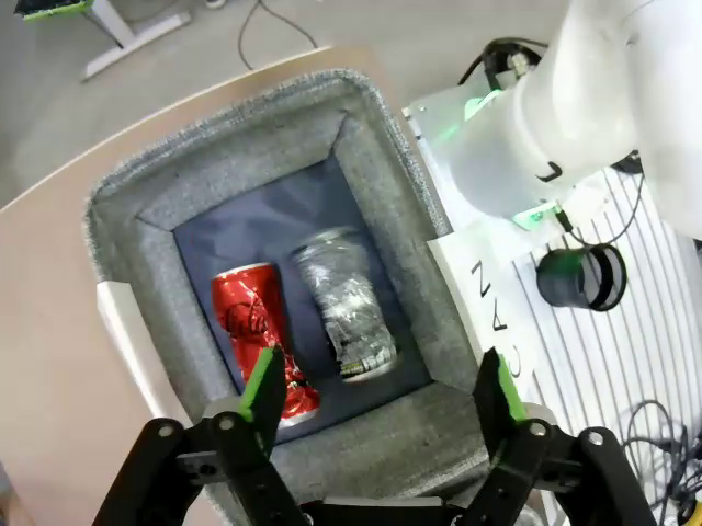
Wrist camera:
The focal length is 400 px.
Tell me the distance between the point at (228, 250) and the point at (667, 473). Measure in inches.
32.0 inches
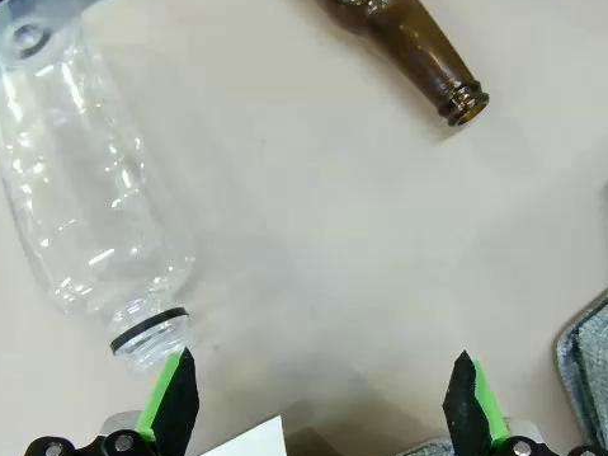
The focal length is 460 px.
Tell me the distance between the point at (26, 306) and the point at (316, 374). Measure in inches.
7.7 inches
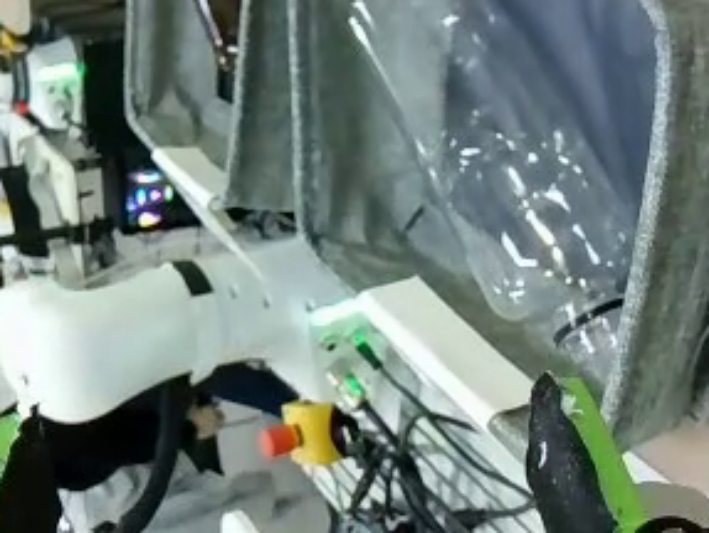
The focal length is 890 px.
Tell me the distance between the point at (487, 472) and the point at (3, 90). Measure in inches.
62.8 inches
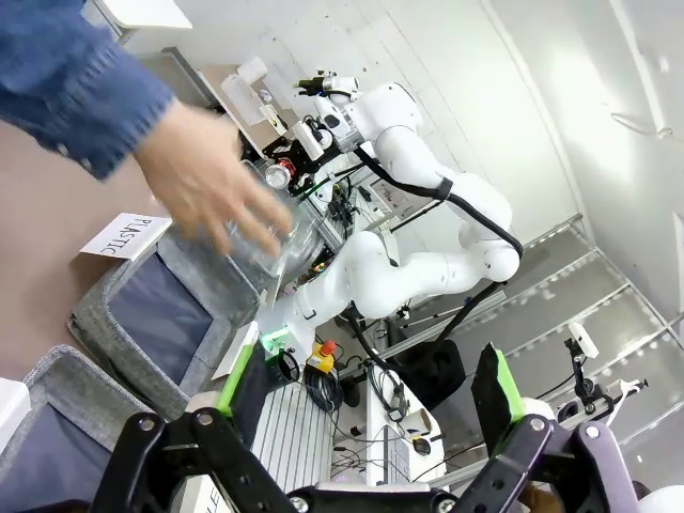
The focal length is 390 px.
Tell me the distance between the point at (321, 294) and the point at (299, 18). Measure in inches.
109.7 inches
